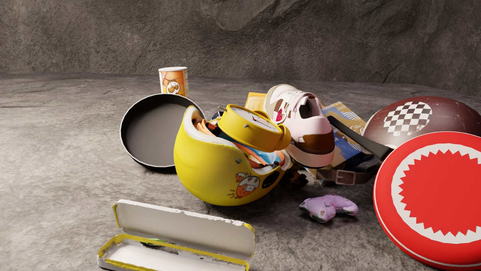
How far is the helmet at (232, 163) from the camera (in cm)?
66.7
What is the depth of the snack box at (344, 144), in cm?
83.6
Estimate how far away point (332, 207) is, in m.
0.611
